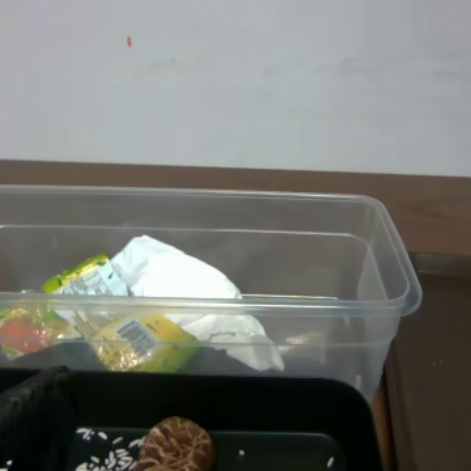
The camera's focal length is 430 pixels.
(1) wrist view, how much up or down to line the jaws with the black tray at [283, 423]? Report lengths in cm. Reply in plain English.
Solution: Should be 14.8 cm down.
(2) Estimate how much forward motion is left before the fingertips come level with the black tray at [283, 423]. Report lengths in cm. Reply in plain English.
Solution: That'd be 11.4 cm.
